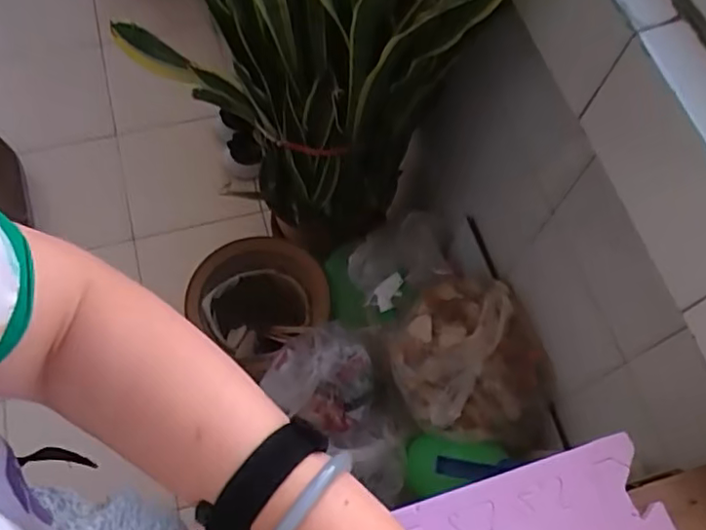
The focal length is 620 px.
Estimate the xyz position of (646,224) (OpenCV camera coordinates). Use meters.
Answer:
(0.263, -0.036, 0.558)

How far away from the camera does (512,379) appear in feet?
2.785

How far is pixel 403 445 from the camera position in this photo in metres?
0.948

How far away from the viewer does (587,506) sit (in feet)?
1.501

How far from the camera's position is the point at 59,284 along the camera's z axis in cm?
29.7

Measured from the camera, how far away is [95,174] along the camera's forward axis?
1522 mm

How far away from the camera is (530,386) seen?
855 mm

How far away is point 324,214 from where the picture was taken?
1108 millimetres

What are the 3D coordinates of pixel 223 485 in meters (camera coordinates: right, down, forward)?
(-0.060, 0.103, 0.290)

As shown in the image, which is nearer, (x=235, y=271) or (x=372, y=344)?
(x=372, y=344)

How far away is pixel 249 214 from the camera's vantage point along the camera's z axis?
1345 millimetres

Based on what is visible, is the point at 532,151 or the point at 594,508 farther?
the point at 532,151

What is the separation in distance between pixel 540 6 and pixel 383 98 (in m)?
0.228

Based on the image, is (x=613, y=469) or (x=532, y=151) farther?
(x=532, y=151)

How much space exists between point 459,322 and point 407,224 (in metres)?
0.252

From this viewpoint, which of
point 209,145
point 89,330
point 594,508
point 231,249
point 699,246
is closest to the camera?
point 89,330

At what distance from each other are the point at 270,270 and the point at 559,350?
50.4 cm

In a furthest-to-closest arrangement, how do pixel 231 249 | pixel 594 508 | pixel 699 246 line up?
pixel 231 249, pixel 699 246, pixel 594 508

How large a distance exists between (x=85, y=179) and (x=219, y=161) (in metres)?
0.406

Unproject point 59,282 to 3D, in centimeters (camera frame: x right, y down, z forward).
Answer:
(-14.0, 0.8, 29.7)

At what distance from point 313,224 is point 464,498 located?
73.7 centimetres

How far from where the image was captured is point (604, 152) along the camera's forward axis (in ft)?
1.890

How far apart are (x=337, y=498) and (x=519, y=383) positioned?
61.6 centimetres
